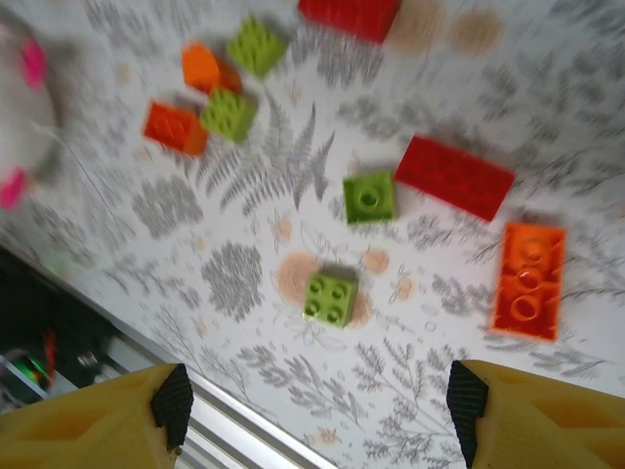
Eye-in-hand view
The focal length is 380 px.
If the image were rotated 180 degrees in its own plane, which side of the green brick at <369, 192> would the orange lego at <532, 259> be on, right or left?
left
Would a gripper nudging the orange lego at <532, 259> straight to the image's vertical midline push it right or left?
left
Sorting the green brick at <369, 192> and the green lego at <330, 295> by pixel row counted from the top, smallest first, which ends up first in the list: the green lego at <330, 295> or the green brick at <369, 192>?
the green brick
